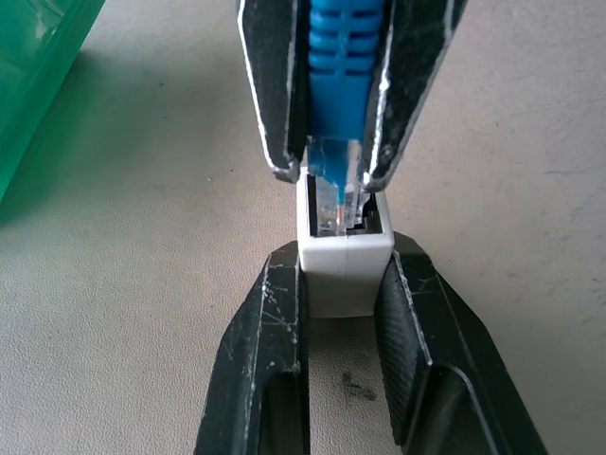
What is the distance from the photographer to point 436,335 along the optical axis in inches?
2.37

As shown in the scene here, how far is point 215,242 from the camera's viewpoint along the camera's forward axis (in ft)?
0.351

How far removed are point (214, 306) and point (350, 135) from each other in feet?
0.192

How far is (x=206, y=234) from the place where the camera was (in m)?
0.108

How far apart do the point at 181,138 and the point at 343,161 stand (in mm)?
85

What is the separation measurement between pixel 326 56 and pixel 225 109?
9.3 centimetres

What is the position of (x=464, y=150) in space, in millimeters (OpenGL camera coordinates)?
(54, 26, -125)

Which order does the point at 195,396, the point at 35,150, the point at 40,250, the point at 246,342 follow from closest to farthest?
the point at 246,342, the point at 195,396, the point at 40,250, the point at 35,150

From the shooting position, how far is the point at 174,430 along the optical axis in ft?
0.267

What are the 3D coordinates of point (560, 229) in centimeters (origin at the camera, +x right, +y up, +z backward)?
(7.4, 0.0, -10.7)

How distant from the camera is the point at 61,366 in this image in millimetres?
90

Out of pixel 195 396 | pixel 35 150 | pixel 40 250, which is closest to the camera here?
pixel 195 396

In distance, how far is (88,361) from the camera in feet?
0.297

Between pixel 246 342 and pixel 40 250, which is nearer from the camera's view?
pixel 246 342

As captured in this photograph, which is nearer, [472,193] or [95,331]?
[95,331]

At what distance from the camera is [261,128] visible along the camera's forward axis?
6.0 cm

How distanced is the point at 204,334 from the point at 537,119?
0.132 m

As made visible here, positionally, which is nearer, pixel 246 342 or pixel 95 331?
pixel 246 342

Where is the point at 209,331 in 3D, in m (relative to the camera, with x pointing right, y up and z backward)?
(-0.023, -0.026, -0.093)

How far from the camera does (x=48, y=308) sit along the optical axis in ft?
0.321

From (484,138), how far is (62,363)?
14.2 centimetres

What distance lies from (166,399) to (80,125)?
107mm

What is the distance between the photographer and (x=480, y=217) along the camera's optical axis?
0.110 meters
